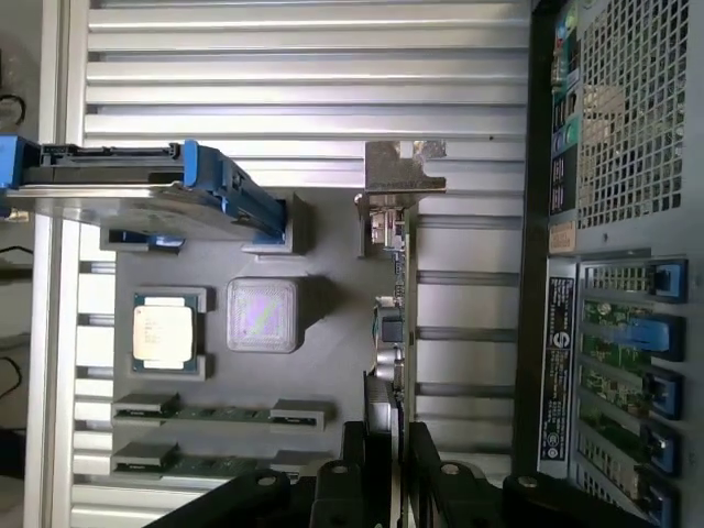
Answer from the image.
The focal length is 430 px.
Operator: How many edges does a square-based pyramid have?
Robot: Eight edges
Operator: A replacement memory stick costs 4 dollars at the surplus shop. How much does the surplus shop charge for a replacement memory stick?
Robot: 4 dollars
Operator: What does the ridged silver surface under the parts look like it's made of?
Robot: Metal, probably aluminium
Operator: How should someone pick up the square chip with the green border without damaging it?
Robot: Hold it gently by its edges and avoid touching the contacts underneath.
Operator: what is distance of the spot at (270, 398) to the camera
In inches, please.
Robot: approximately 11.9 inches
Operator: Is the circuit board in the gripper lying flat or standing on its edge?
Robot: It is standing on its edge, so the camera sees it as a thin strip.
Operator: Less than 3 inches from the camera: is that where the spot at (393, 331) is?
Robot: no
